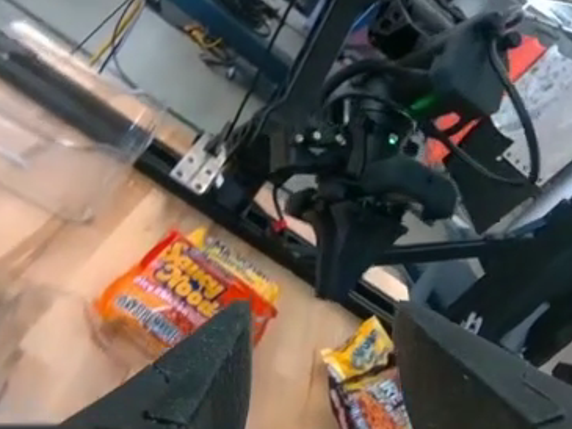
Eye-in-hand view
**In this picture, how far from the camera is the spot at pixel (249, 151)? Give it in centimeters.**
63.7 centimeters

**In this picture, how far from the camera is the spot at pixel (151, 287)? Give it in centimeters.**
45.3 centimeters

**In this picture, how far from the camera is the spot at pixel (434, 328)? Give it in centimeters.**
8.9 centimeters

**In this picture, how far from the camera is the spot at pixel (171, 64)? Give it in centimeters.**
335.4 centimeters

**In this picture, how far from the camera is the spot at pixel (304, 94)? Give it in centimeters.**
60.4 centimeters

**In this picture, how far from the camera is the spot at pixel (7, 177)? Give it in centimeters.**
48.8 centimeters

